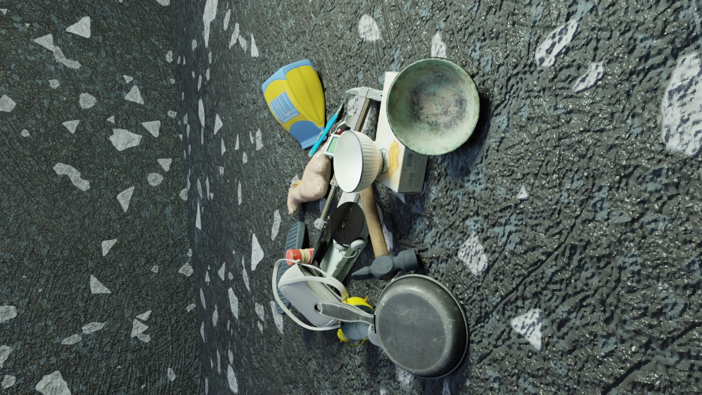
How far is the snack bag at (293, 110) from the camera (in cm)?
132.1
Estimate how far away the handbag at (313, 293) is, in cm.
119.0
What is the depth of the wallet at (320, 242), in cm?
123.7
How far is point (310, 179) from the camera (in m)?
1.302
